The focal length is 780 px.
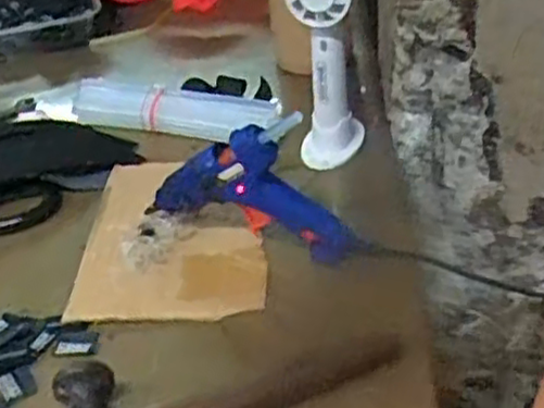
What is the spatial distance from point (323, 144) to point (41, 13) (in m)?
0.423

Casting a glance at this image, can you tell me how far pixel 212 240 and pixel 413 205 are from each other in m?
0.203

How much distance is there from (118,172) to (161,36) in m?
0.296

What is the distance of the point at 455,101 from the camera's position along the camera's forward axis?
0.566m

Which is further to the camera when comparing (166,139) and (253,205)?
(166,139)

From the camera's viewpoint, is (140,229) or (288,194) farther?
(140,229)

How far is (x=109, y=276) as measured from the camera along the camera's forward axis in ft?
1.739

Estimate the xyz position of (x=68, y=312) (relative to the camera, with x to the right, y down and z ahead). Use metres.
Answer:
(-0.130, 0.070, 0.510)

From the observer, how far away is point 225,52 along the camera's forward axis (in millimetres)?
809

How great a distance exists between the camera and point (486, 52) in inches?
20.54

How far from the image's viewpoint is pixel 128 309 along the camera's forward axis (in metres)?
0.510

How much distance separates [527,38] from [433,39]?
65 millimetres

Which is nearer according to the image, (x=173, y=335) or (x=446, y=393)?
(x=173, y=335)

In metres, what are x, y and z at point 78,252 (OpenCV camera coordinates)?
(-0.140, 0.035, 0.574)

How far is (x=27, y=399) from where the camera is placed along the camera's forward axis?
0.465m

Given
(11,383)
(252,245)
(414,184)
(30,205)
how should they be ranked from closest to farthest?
(11,383) → (252,245) → (30,205) → (414,184)

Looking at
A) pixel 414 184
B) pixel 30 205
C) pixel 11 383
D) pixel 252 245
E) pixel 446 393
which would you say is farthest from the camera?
pixel 446 393

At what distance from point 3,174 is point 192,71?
258 mm

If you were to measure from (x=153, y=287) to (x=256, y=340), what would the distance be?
0.082m

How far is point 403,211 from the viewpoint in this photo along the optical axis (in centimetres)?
66.8

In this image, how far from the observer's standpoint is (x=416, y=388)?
0.438 m

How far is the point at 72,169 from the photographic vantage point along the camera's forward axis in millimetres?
633

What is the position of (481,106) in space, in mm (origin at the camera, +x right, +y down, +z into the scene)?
(150, -70, 550)
